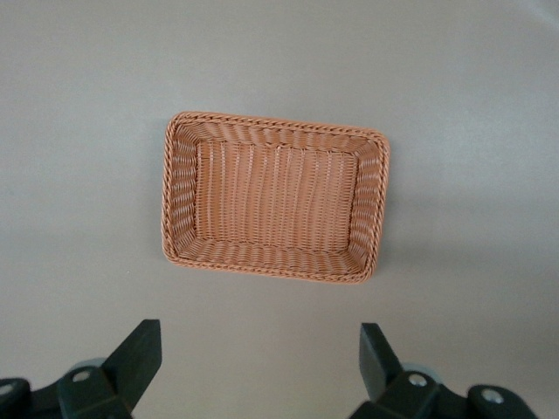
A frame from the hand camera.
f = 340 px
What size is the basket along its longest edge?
34.4 centimeters
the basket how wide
24.4 centimeters
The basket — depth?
58.7 centimeters
